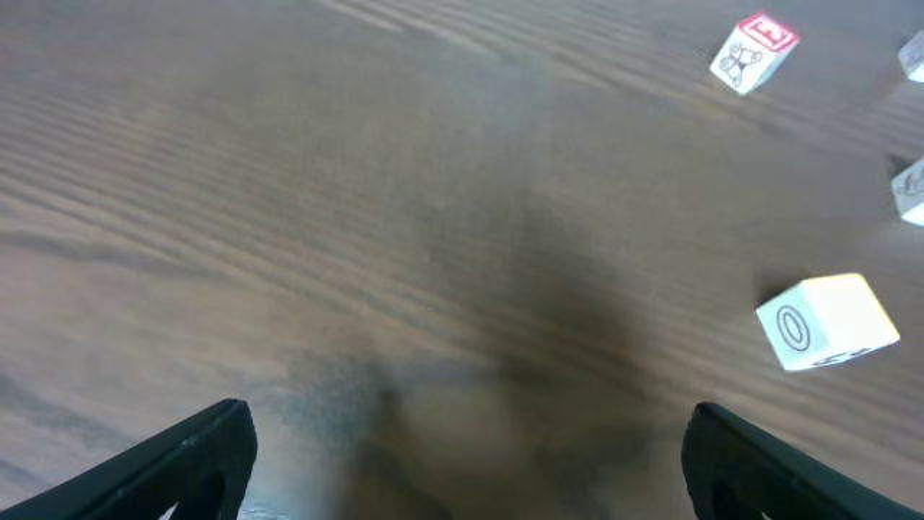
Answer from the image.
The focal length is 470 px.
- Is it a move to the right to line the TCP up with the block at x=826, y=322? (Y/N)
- Y
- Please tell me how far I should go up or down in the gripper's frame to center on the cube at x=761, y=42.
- 6.7 cm up
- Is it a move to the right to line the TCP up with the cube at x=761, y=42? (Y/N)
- Y
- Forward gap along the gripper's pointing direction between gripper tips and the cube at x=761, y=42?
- approx. 22.8 cm
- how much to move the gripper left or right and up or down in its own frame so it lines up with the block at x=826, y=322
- 14.2 cm right; 2.9 cm down
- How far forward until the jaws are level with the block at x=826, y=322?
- approx. 8.2 cm
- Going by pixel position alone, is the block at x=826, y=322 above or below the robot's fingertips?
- above
